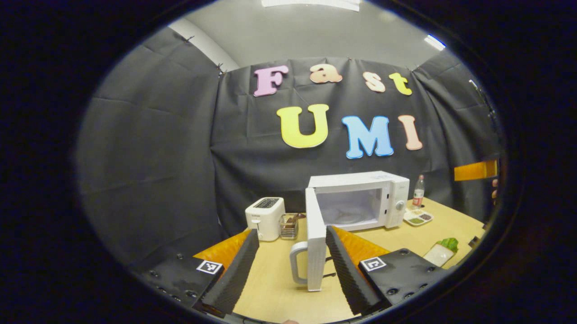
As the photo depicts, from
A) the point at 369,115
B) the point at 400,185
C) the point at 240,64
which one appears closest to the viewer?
the point at 400,185

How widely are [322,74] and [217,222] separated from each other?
152.2 cm

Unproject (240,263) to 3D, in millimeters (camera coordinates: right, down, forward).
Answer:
(-35, 80, 75)

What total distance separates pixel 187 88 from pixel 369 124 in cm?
133.6

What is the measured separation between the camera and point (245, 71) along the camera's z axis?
1.032 metres

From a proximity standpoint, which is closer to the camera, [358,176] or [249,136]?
[358,176]

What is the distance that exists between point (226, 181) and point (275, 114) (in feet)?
2.130

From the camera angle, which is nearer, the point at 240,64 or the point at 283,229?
the point at 283,229

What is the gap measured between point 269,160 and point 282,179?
159 mm

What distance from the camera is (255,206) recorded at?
24.46 inches

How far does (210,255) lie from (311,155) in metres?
0.874

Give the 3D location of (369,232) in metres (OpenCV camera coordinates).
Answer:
(0.368, 0.352, 0.514)

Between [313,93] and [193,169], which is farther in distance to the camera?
[313,93]

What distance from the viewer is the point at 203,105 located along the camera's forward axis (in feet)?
2.836

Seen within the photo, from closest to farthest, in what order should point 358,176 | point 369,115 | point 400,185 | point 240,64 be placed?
point 400,185 < point 358,176 < point 369,115 < point 240,64

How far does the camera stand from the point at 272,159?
0.930 meters

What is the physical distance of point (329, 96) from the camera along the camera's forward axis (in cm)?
92.9

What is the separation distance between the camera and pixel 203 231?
698mm

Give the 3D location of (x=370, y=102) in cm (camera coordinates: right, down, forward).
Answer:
(62.1, -54.1, 88.1)

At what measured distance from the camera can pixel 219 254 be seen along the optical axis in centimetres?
8.2

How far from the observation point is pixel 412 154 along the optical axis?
31.55 inches

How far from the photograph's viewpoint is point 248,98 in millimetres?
1010

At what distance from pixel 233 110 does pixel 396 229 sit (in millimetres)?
1342
